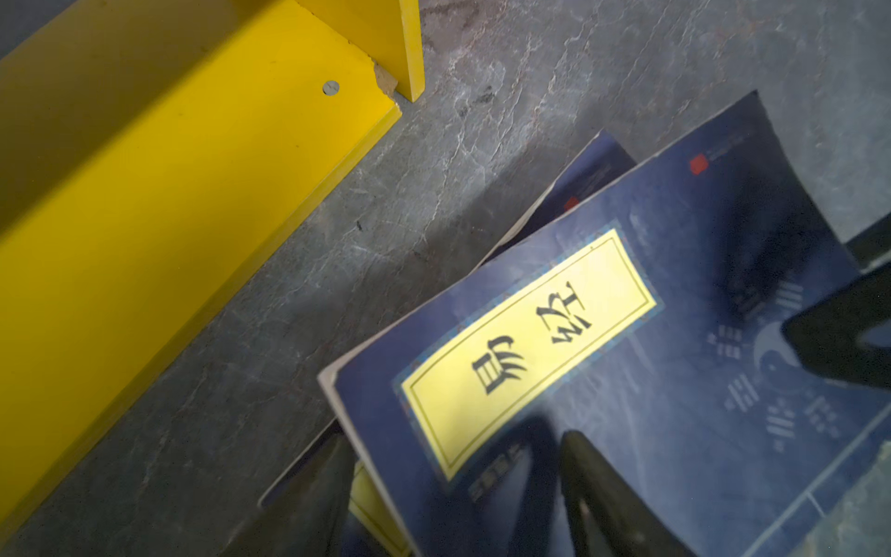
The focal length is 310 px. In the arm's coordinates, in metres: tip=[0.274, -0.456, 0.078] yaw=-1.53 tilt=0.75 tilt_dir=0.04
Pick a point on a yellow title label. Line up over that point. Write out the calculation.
Yellow title label: pixel (496, 366)
Going straight down, the gripper lands at: (447, 455)
Error right in the image ≈ 0.016 m
Error up in the image ≈ 0.024 m
Image right, in the arm's axes = (cos(yaw), sin(yaw)) = (cos(-1.53), sin(-1.53)) = (0.041, -0.999)
Image up, in the arm's axes = (-sin(yaw), cos(yaw)) = (0.999, 0.041)
Move = error right · image right + error up · image up = 0.016 · (0.041, -0.999) + 0.024 · (0.999, 0.041) = (0.025, -0.015) m
New position = tip + move = (0.274, -0.456) + (0.025, -0.015) = (0.299, -0.471) m
Distance to move = √(0.025² + (-0.015)²) = 0.029 m
Lined up before the move (within 0.02 m)? 0.029 ≥ 0.02, so no
